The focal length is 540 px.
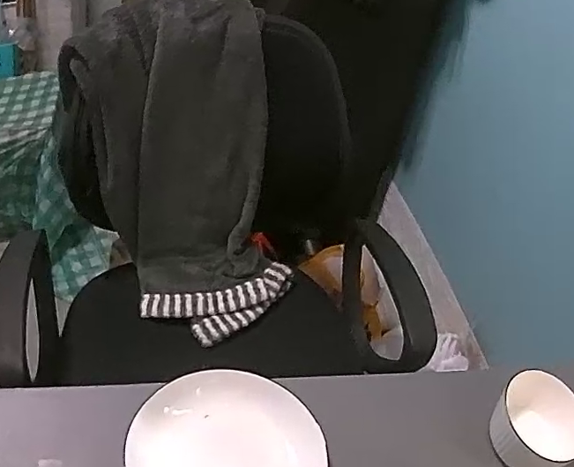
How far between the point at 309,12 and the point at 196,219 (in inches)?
18.71

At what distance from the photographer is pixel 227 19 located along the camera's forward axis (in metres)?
0.762

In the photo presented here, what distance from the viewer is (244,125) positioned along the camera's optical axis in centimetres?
83.1

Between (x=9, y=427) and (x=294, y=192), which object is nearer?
(x=9, y=427)

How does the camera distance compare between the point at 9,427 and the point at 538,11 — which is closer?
the point at 9,427

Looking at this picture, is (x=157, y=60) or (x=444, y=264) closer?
(x=157, y=60)

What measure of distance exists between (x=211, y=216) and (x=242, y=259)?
91 millimetres

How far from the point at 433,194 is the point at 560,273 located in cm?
42.4

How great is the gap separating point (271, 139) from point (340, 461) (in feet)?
1.758

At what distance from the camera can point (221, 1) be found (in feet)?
2.553

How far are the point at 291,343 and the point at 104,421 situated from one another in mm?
431

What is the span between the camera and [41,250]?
77.0 cm

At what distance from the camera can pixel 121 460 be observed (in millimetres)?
430

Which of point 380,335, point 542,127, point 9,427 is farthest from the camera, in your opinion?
point 380,335

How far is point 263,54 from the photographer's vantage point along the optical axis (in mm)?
801

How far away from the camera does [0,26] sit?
1692 mm

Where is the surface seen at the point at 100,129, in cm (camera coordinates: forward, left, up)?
(75.3, 26.6, 16.3)

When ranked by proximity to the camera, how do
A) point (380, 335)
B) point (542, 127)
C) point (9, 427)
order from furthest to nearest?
1. point (380, 335)
2. point (542, 127)
3. point (9, 427)

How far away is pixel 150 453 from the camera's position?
16.37 inches

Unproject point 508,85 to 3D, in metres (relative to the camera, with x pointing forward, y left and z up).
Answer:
(0.913, -0.402, 0.290)

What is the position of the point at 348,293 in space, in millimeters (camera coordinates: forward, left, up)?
(913, -105, -100)

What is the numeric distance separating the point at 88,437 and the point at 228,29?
23.38 inches

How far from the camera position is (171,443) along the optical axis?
433 mm
